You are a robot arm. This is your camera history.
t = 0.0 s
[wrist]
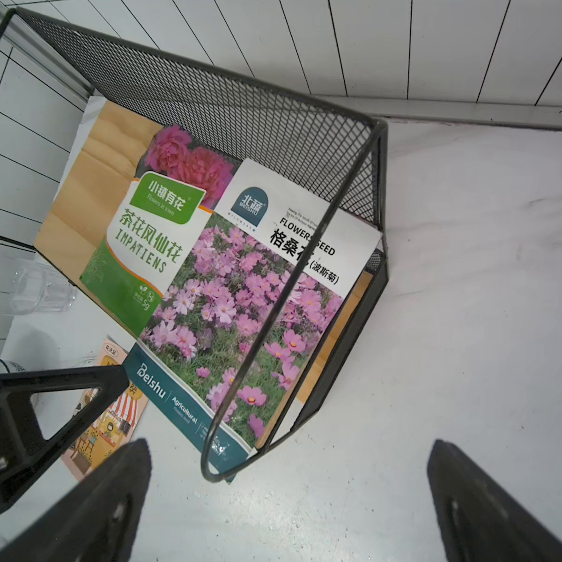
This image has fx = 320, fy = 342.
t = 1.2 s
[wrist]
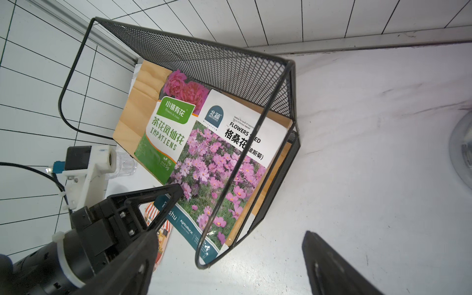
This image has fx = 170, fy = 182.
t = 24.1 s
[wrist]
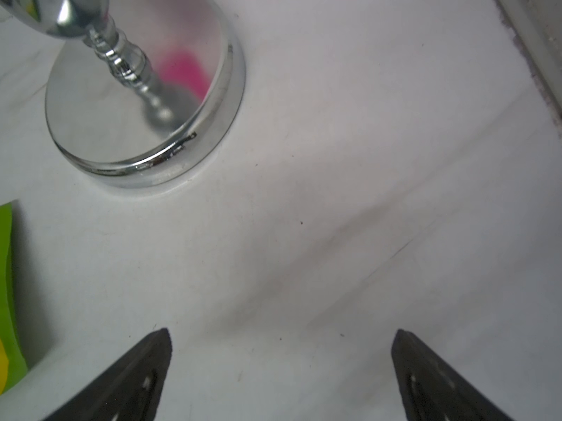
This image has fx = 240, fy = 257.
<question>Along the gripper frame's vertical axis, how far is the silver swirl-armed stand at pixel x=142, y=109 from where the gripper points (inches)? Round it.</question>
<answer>3 inches up.</answer>
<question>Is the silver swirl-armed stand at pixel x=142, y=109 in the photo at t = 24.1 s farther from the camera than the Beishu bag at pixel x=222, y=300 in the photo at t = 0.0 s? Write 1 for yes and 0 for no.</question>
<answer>0</answer>
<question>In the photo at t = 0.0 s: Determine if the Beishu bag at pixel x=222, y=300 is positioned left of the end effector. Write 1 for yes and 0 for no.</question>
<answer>1</answer>
